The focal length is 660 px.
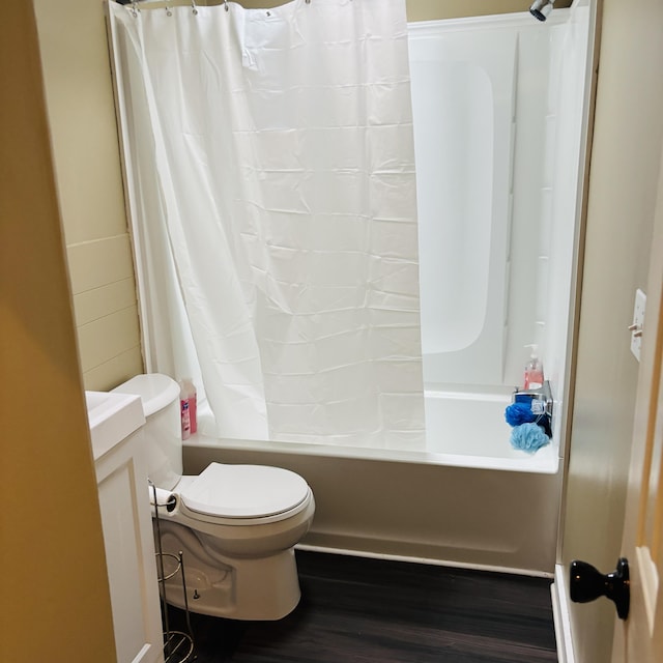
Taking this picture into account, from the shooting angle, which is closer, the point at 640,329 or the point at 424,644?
the point at 640,329

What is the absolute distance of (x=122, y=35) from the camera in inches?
93.8

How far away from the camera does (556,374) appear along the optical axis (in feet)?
7.83

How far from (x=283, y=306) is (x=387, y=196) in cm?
54

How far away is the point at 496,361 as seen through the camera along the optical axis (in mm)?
3018

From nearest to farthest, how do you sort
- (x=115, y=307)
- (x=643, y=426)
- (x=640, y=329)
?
1. (x=643, y=426)
2. (x=640, y=329)
3. (x=115, y=307)

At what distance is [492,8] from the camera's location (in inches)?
103

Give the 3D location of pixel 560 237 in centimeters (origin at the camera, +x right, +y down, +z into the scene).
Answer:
(84, -34, 241)

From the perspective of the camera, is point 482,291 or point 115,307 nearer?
point 115,307

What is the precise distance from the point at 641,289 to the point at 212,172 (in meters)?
1.69

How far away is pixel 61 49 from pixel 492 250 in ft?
6.04

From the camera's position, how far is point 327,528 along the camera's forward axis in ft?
8.35

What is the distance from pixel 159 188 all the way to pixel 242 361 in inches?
28.8

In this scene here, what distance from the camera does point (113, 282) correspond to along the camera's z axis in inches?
95.8

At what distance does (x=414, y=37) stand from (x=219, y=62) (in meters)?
0.89

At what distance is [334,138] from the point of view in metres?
2.25

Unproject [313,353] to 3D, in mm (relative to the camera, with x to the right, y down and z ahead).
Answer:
(-66, 82, 2420)

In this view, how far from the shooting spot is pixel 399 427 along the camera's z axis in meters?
2.44

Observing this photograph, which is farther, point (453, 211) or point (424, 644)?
point (453, 211)

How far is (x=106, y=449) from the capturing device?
1547mm

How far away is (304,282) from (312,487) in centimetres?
78

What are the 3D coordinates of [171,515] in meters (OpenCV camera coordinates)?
(-0.49, 0.56, 2.02)

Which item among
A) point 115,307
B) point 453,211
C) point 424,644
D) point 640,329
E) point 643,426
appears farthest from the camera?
point 453,211
